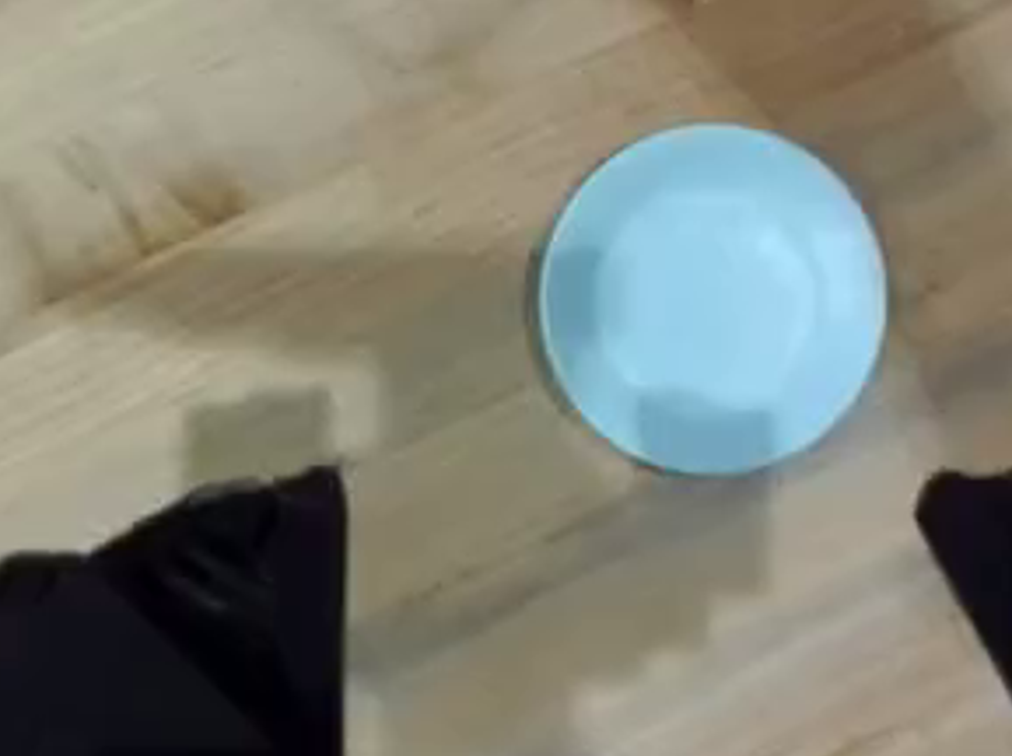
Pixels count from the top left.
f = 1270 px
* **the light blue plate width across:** 11.7 centimetres
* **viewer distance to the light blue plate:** 42.2 centimetres
